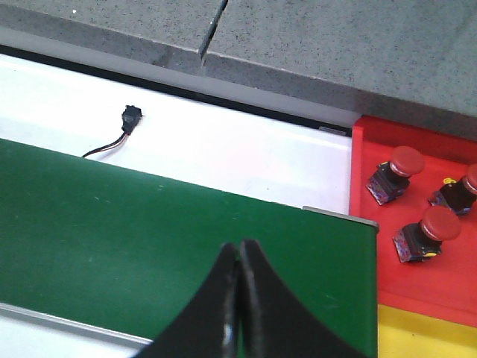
> Looking at the image, how far left or right of the fingertips is the red button at pixel (440, 224)?
right by 201 mm
> Tell me the horizontal and vertical moves to align the end effector with the red tray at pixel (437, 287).
right by 220 mm, down by 192 mm
> if the hand moves 500 mm straight ahead, does it still fall short of the red button at pixel (440, 224)
Answer yes or no.
no
